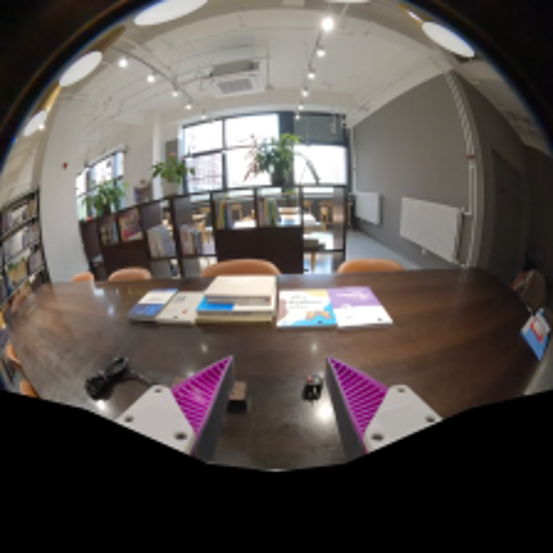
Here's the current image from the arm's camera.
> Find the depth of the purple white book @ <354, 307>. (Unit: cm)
74.6 cm
